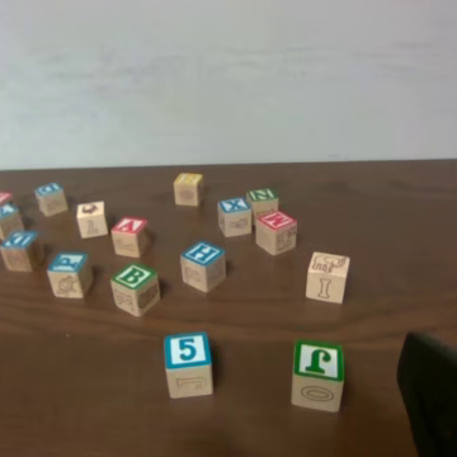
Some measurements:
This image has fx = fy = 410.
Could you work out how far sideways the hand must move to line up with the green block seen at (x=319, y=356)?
88 mm to the right.

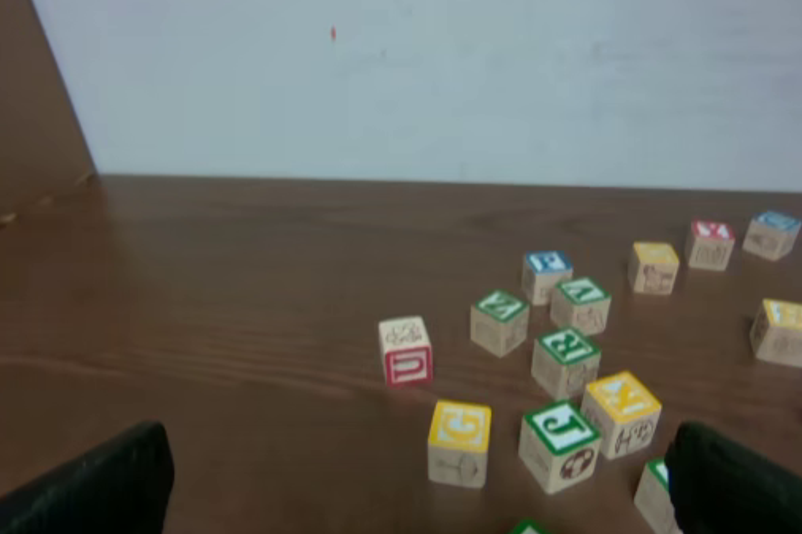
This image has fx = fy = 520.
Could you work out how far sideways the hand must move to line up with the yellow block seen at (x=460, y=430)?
23 mm to the right.

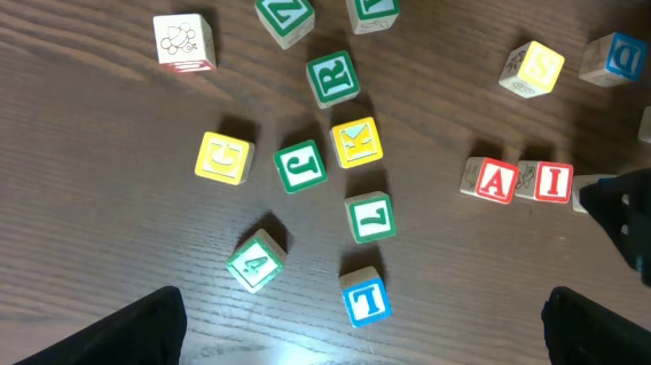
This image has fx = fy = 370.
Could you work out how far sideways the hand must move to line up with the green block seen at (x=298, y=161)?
42 mm to the left.

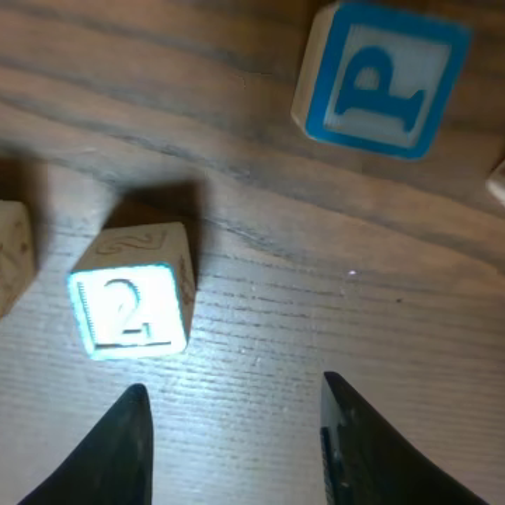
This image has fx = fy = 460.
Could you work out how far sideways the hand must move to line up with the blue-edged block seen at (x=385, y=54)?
35 mm to the right.

